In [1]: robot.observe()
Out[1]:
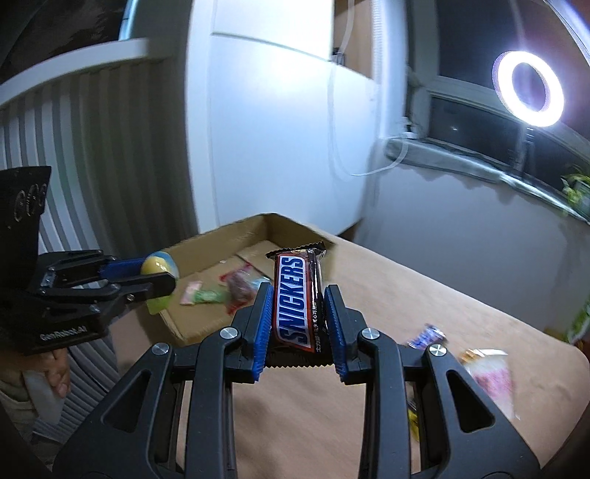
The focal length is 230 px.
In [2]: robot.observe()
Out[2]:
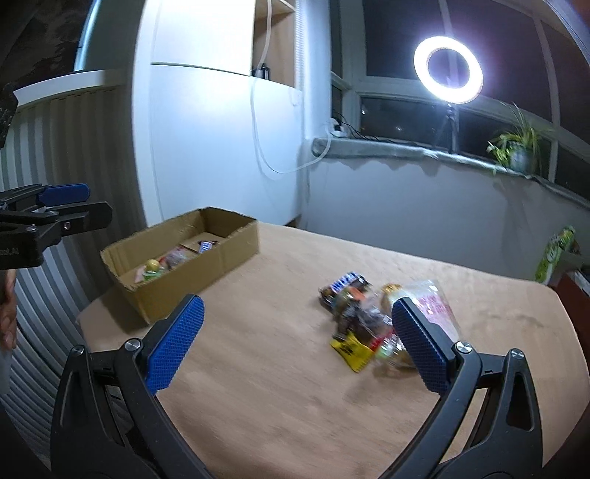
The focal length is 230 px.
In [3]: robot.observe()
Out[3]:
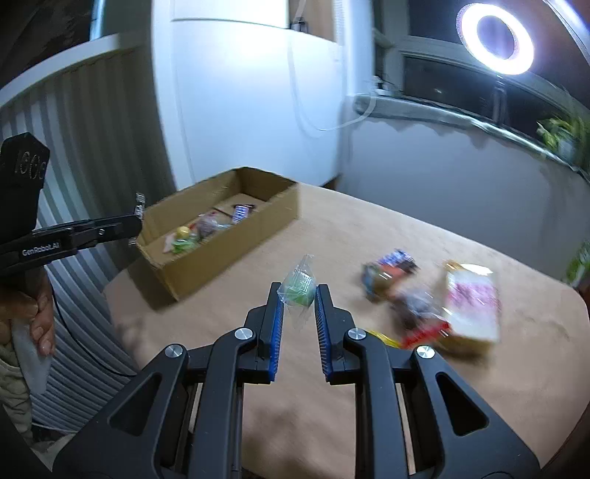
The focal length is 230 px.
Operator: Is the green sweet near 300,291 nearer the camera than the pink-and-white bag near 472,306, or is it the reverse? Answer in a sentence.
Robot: Looking at the green sweet near 300,291 and the pink-and-white bag near 472,306, the camera sits closer to the green sweet.
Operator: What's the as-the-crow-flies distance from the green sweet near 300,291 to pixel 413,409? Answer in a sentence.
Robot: As the crow flies, the green sweet near 300,291 to pixel 413,409 is 2.9 in.
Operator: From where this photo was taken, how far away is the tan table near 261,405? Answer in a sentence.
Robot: Looking through the camera, the tan table near 261,405 is about 6.2 in away.
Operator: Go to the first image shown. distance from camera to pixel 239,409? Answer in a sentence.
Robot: Along the camera's viewing axis, pixel 239,409 is 6.8 in out.
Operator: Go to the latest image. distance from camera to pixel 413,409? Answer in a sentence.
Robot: Looking through the camera, pixel 413,409 is about 1.9 in away.
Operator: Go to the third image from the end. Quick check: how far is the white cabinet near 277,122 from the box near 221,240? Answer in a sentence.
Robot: Measured point to point, the white cabinet near 277,122 and the box near 221,240 are 9.5 in apart.
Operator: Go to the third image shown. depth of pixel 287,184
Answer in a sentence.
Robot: The camera depth at pixel 287,184 is 15.1 in.
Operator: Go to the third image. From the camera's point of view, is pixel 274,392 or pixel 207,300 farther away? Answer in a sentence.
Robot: Between pixel 274,392 and pixel 207,300, the one that lies farther from the camera is pixel 207,300.
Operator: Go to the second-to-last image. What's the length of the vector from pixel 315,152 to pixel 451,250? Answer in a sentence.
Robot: A straight line from pixel 315,152 to pixel 451,250 would be 25.4 in long.
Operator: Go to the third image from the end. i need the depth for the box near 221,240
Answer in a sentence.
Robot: The range from the camera to the box near 221,240 is 14.8 in.
